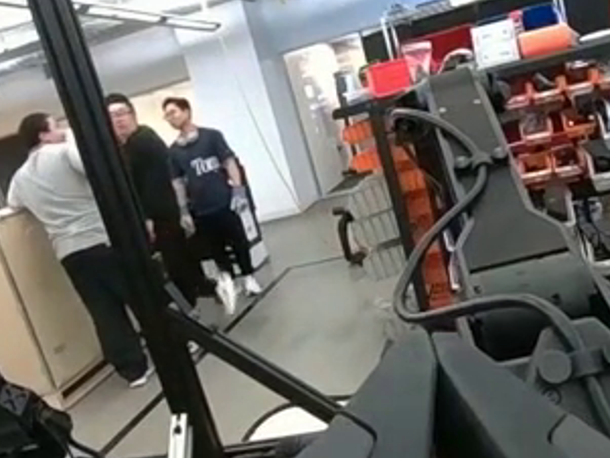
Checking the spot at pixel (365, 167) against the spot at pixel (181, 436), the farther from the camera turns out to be the spot at pixel (365, 167).
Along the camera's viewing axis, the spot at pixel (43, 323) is 254 centimetres out.
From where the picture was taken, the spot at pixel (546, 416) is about 7 centimetres away.
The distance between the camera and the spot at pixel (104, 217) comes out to 72 centimetres.
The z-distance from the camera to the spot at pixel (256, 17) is 492 centimetres.
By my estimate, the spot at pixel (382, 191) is 252 centimetres from the camera.
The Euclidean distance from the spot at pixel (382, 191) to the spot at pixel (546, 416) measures 248 centimetres.
